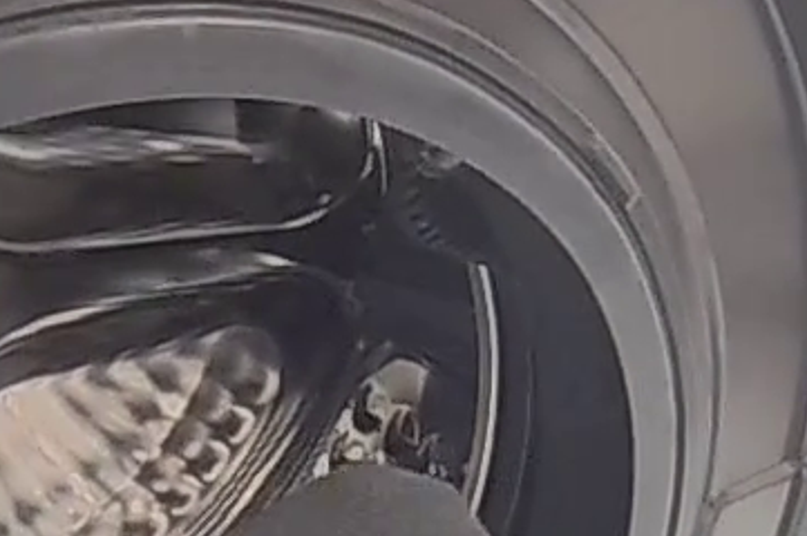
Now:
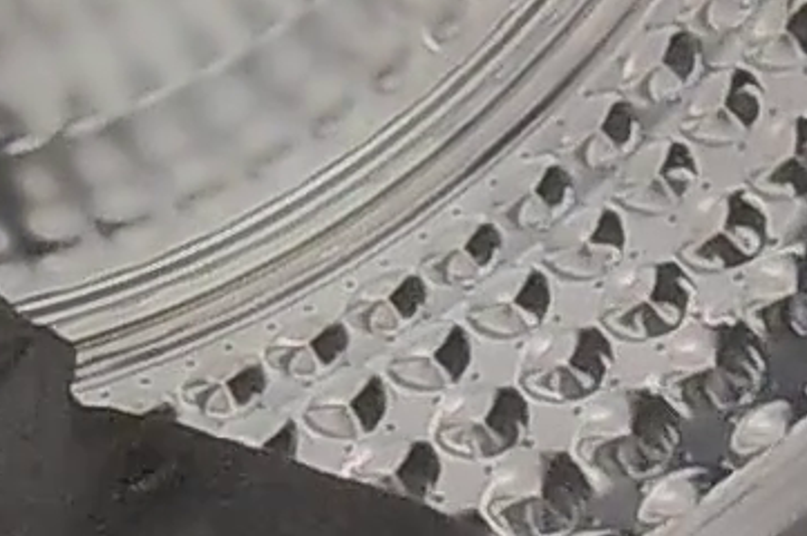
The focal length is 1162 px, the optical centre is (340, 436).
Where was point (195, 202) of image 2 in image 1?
out of view
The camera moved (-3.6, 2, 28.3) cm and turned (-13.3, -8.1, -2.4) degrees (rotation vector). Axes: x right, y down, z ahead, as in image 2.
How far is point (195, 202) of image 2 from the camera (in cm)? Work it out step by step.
In image 1: out of view, so can't triangulate
Depth ≈ 33.2 cm
